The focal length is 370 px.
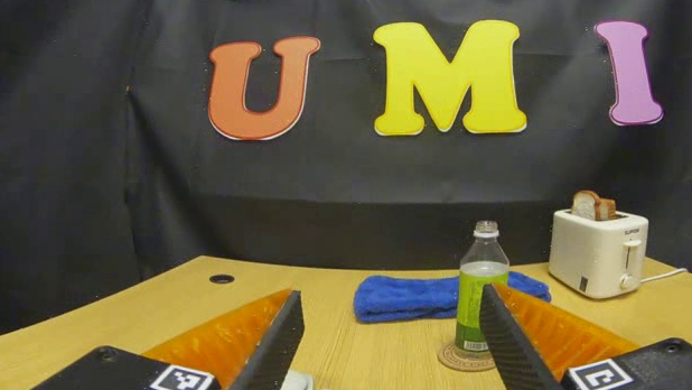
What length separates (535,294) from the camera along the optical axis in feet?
1.651

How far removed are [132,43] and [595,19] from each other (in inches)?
50.31

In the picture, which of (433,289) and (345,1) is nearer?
(433,289)

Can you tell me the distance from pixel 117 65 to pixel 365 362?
103.0 cm

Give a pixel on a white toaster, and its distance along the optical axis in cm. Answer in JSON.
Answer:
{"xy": [597, 251], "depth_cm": 45.6}

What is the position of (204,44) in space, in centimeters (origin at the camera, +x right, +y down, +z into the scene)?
(-42.2, -46.9, 88.5)

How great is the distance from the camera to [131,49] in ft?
2.806

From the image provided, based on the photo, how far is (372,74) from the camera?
2.505ft

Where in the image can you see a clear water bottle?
[474,282]

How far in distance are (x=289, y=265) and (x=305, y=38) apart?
0.631 meters

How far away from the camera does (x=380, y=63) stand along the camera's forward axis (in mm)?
757

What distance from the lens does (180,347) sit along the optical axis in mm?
96

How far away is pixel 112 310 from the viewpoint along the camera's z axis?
0.487m

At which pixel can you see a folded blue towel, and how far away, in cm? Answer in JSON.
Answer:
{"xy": [410, 297], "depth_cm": 54.7}

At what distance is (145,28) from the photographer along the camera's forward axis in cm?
87.2

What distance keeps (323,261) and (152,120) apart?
25.09 inches

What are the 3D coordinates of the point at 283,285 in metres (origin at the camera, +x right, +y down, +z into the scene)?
(-0.128, 0.210, 0.702)

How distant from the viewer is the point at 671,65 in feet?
1.725

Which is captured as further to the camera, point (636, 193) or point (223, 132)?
point (223, 132)

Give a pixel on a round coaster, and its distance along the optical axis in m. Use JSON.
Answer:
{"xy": [460, 359], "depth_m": 0.391}
